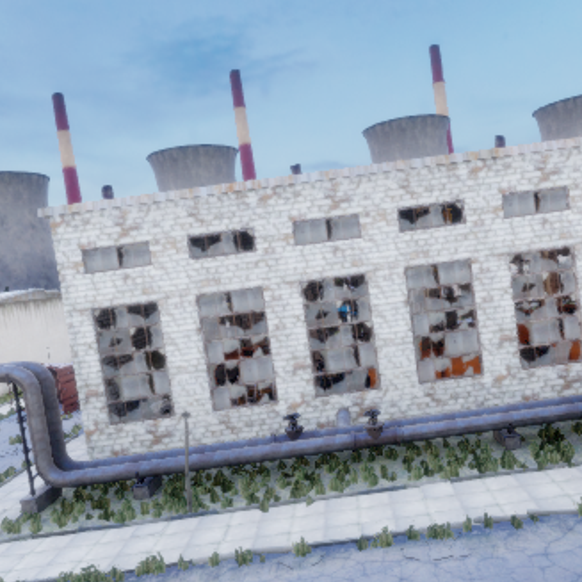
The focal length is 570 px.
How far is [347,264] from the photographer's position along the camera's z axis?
24.3 m

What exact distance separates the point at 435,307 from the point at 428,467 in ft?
42.8

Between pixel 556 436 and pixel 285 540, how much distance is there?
1056cm

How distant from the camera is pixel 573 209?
23278mm

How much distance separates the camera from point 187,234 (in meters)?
24.8

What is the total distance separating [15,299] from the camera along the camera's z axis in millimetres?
53788

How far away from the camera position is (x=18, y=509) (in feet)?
72.2

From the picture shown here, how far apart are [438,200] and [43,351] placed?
4571 cm

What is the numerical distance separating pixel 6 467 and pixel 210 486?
1319 centimetres

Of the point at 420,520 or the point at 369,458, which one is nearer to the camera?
the point at 420,520

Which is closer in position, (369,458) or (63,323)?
(369,458)

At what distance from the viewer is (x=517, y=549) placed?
13173 millimetres

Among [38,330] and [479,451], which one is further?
[38,330]

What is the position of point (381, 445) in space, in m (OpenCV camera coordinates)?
(3.33, 5.59, 20.15)

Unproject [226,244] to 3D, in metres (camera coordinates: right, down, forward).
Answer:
(-4.56, -3.40, 43.19)

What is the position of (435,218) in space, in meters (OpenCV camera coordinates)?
(7.03, -3.49, 26.93)

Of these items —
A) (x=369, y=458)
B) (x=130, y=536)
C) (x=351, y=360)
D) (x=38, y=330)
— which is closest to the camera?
(x=130, y=536)

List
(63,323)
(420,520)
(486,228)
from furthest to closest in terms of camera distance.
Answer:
1. (63,323)
2. (486,228)
3. (420,520)

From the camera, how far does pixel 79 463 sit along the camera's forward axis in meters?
22.3

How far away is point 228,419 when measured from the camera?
25.0 metres

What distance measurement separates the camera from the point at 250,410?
981 inches

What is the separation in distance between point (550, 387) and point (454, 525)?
454 inches

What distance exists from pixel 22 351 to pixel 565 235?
4734cm
